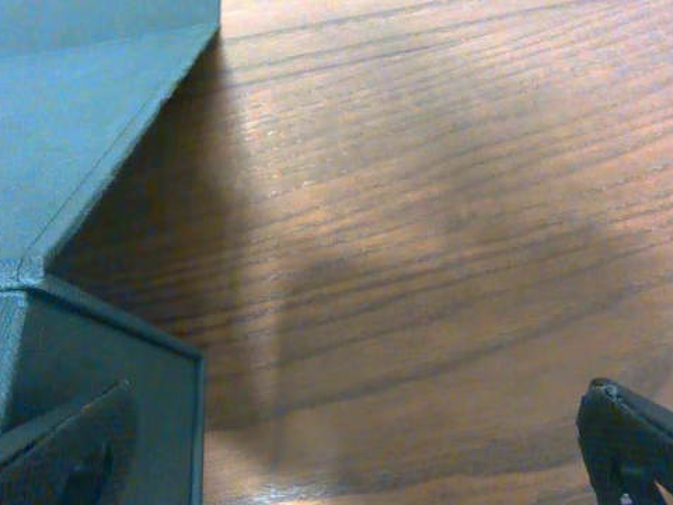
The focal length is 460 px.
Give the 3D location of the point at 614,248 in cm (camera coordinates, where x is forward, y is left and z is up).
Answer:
(16.0, -10.1, 0.1)

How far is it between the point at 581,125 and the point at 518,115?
2.6 cm

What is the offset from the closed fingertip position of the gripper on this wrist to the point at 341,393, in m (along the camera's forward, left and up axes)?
(0.061, 0.002, -0.014)

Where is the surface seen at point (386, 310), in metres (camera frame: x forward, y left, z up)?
(0.165, -0.018, -0.021)

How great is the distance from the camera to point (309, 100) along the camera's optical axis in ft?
0.69

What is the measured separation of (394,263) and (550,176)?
0.234ft

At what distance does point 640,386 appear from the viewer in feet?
0.47

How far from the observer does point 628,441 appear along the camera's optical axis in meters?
0.08

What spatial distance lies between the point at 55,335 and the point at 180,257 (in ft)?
0.28

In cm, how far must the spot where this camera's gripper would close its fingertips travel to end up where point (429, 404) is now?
6.4

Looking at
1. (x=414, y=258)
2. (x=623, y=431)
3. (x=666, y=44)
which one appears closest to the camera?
(x=623, y=431)

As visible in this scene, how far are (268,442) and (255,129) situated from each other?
0.432ft

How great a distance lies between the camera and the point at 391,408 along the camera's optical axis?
0.15m

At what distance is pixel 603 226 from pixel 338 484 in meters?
0.13

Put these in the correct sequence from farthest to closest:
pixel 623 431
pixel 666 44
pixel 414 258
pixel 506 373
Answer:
pixel 666 44 → pixel 414 258 → pixel 506 373 → pixel 623 431

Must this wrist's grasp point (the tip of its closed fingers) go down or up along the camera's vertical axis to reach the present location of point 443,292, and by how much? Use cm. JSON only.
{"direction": "up", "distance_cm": 2.0}

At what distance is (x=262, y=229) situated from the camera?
18.6 centimetres

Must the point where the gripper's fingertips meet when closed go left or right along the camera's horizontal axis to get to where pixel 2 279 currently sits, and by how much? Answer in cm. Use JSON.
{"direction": "left", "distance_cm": 7.3}

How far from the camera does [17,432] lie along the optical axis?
7.0 centimetres

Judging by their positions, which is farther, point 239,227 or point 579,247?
point 239,227

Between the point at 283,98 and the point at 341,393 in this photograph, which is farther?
the point at 283,98

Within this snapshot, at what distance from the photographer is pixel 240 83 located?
22.1cm

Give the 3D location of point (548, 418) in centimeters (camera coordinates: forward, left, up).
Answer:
(14.2, -6.8, -5.3)

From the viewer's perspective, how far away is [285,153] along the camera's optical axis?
7.87 inches

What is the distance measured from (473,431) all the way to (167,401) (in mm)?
97

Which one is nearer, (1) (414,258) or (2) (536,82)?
(1) (414,258)

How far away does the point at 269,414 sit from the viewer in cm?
15.7
